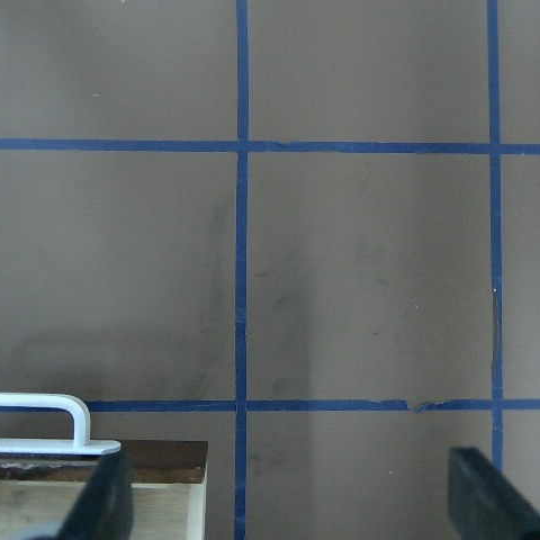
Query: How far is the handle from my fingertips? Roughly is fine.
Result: About 21 cm.
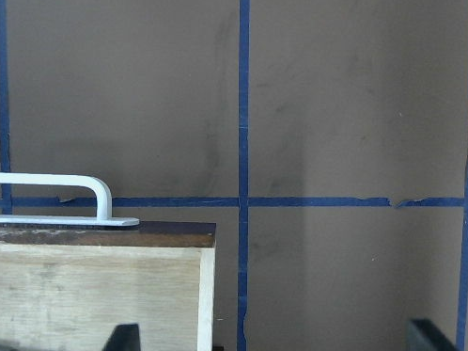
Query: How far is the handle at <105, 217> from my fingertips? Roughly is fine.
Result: About 18 cm.
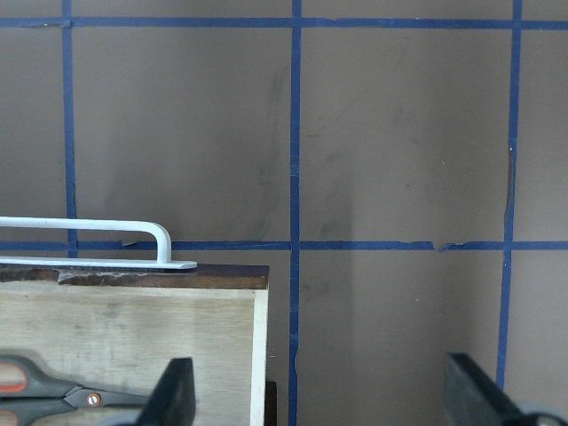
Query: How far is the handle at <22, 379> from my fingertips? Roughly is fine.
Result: About 30 cm.
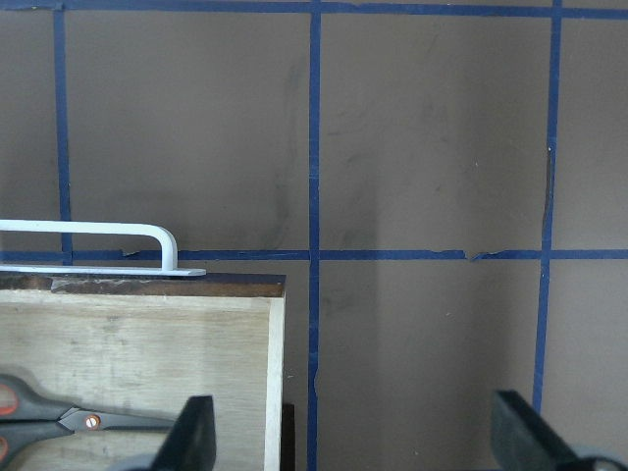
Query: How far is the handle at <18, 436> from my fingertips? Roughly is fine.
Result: About 30 cm.
